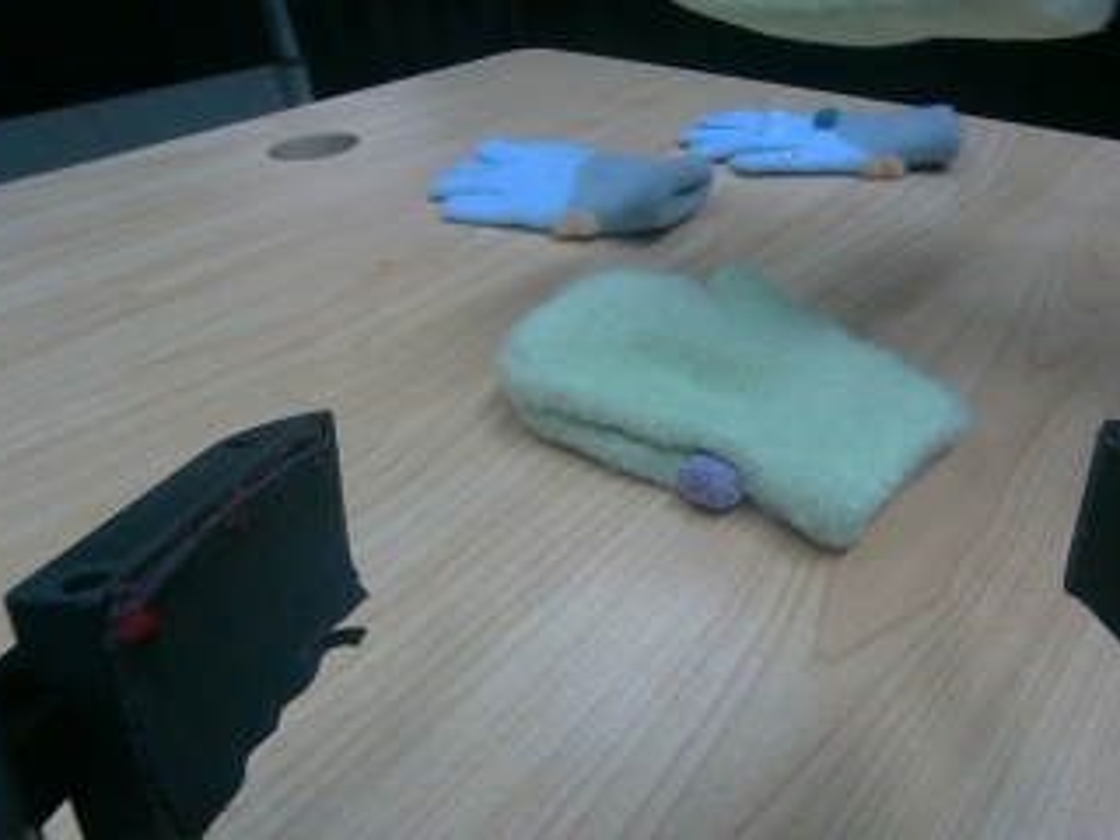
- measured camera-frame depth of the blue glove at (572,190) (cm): 32.1
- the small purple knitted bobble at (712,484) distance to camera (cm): 17.4
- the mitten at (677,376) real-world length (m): 0.106
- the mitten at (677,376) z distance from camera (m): 0.192
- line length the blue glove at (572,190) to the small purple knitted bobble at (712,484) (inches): 7.4
